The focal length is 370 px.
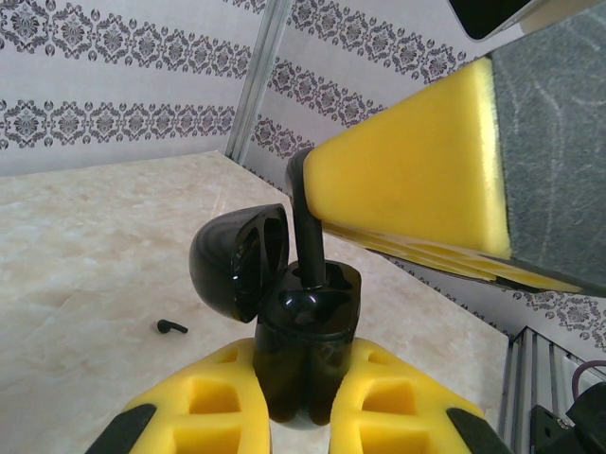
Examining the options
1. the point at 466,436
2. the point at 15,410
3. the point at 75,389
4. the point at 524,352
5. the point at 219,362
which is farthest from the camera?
the point at 524,352

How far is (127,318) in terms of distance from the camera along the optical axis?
39.6 cm

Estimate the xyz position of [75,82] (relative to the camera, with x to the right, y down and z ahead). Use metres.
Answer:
(-0.330, -0.220, 0.549)

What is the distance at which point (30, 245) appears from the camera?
432 mm

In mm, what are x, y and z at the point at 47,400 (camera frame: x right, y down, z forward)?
(-204, 140, 301)

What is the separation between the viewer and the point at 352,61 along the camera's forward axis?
732mm

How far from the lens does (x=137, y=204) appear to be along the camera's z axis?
1.896ft

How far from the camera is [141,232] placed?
526 millimetres

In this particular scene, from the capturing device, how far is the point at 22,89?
49.8 cm

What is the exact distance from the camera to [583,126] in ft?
0.210

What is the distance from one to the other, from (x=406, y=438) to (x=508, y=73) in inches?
2.56

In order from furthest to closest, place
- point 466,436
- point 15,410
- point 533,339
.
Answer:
point 533,339 → point 15,410 → point 466,436

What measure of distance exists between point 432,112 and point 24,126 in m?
0.626

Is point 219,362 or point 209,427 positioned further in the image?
point 219,362

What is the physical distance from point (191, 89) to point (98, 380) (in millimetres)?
578

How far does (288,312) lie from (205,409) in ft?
0.087

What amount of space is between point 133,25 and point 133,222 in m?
0.311

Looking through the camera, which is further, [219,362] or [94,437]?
[94,437]

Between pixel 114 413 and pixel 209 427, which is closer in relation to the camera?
pixel 209 427

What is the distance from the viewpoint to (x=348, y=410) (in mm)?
68

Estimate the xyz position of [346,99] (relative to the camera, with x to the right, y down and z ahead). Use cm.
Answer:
(10.1, -26.6, 75.9)

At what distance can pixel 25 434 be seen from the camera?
0.276 m
